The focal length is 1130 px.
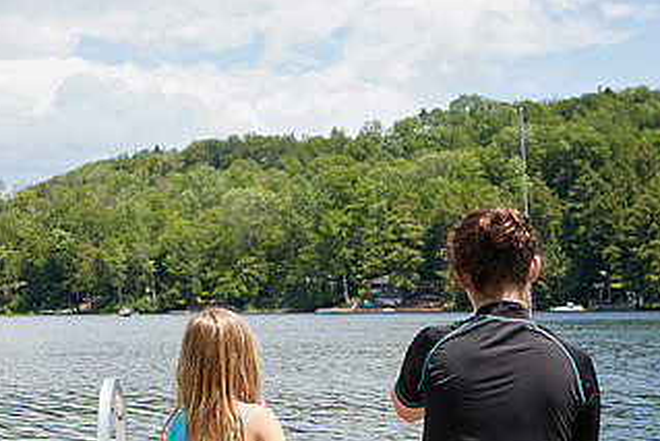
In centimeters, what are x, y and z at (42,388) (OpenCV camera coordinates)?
(-703, 409, 2717)

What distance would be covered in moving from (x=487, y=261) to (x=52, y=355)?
1611 inches

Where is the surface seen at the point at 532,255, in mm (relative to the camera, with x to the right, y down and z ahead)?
(764, 134, 4259)

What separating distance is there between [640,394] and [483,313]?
20549 mm

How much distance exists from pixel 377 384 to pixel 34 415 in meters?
9.11

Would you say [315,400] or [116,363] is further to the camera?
[116,363]

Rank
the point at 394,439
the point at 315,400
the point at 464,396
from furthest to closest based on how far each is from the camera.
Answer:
the point at 315,400 → the point at 394,439 → the point at 464,396

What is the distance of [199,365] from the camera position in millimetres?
4528

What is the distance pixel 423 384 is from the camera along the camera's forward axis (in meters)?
4.19

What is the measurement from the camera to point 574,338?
5088cm

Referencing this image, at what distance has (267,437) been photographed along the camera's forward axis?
4.52m

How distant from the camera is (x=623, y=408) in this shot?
21.0 meters

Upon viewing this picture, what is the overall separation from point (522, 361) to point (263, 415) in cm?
111

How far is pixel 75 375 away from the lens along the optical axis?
31.5 meters

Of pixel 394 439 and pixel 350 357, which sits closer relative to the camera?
pixel 394 439

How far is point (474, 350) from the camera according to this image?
412 centimetres

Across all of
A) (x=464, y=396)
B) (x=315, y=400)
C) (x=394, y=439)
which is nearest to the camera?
(x=464, y=396)

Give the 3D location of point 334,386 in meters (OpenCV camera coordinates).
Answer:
(0.10, 3.96, 26.72)

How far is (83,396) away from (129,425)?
19.7 feet

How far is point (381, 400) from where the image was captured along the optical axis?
76.1 ft

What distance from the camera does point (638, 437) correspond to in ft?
55.8

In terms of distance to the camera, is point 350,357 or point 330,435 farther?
point 350,357

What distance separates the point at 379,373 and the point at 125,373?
7.39 meters
